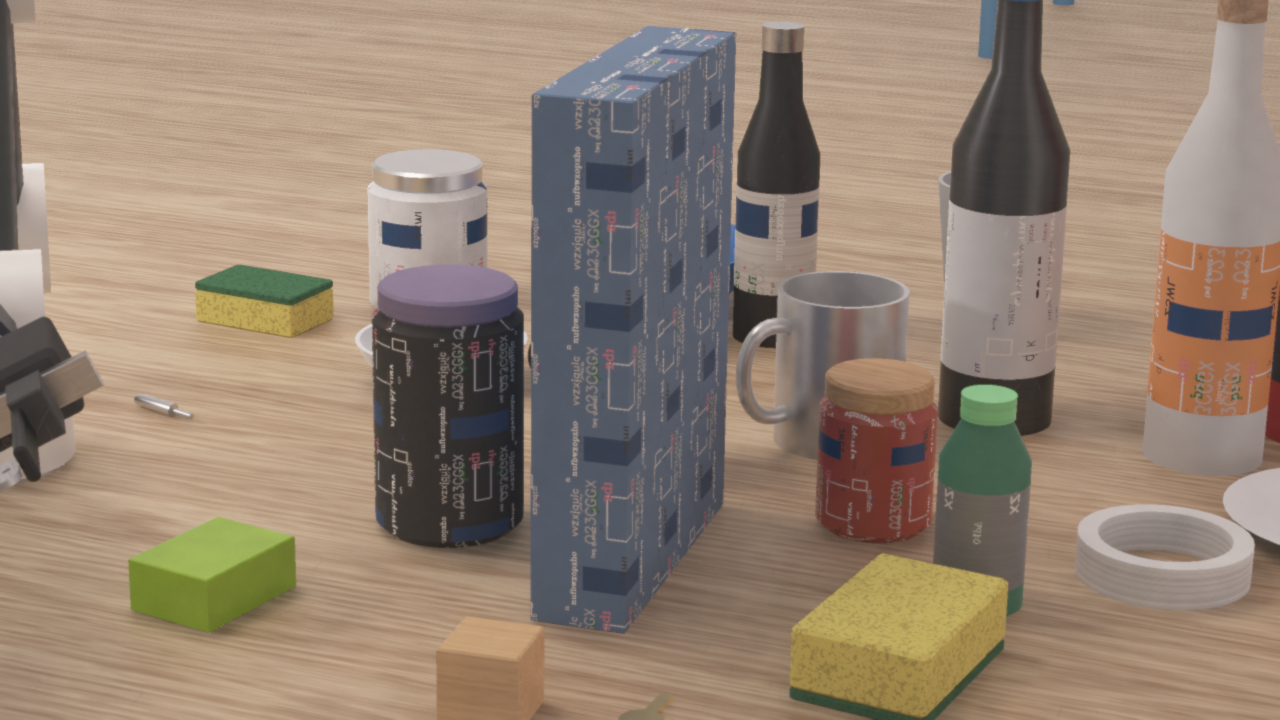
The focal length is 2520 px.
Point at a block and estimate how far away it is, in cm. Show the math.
Position in the image: (490, 671)
Edge pixels: (436, 668), (543, 668)
Size in the image = 543 - 436 = 107 px
Actual size ≈ 5.5 cm
Distance = focal length × actual size / size in the image = 2520 × 5.5 / 107 = 129.5 cm
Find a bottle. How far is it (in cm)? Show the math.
Position in the image: (985, 492)
Edge pixels: (978, 572), (990, 385)
Size in the image = √((990 - 978)² + (572 - 385)²) = 187 px
Actual size ≈ 10.2 cm
Distance = focal length × actual size / size in the image = 2520 × 10.2 / 187 = 137.5 cm
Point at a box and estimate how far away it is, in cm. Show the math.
Position in the image: (628, 319)
Edge pixels: (618, 632), (634, 33)
Size in the image = √((634 - 618)² + (632 - 33)²) = 599 px
Actual size ≈ 33.4 cm
Distance = focal length × actual size / size in the image = 2520 × 33.4 / 599 = 140.5 cm
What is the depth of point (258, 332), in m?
1.85
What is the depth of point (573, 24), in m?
3.03
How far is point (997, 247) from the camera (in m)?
1.62
